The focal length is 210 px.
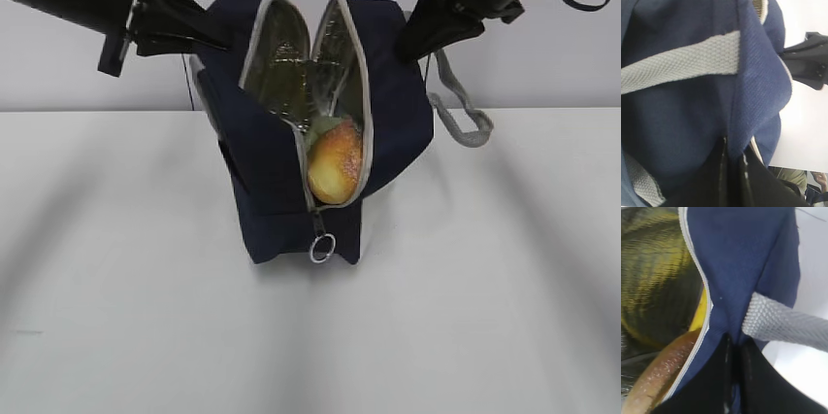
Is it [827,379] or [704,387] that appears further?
[827,379]

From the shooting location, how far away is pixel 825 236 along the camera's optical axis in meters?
0.324

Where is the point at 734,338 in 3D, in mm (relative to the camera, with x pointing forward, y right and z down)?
(109, 5, 14)

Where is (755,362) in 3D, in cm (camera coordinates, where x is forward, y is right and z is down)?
(8.6, 1.3, 2.1)

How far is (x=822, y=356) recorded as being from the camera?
314 millimetres

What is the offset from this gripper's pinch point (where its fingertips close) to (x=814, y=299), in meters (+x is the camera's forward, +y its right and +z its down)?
(0.204, 0.135, -0.038)

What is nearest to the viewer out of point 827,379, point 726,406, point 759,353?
point 726,406

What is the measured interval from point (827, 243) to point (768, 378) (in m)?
0.315

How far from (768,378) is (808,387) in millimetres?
286

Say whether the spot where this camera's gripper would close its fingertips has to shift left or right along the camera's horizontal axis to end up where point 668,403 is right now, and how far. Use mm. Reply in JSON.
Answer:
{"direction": "left", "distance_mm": 22}

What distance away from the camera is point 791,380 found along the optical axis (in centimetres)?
33.3

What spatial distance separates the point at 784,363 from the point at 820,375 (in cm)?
5.4

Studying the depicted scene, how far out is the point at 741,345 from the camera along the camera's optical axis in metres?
0.102

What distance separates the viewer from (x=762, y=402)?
0.198 feet

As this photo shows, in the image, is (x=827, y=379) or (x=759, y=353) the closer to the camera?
(x=759, y=353)

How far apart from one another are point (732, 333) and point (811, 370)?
0.258 metres

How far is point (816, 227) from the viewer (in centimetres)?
33.2

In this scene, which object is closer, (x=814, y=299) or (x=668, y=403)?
(x=668, y=403)

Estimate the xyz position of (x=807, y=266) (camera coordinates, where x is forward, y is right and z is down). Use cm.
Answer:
(33.4, 13.5, -7.2)

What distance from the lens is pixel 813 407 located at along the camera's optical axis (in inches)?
2.24

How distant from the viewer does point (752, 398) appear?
6.3 centimetres

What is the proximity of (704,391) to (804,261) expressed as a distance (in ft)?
1.049

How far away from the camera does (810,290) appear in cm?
32.9

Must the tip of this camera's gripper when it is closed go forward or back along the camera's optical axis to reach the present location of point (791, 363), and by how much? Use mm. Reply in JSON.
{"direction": "forward", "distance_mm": 213}

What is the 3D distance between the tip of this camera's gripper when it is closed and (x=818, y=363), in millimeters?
244

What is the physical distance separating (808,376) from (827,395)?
3.5cm

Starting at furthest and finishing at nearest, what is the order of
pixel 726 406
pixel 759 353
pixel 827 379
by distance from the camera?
pixel 827 379 > pixel 759 353 > pixel 726 406
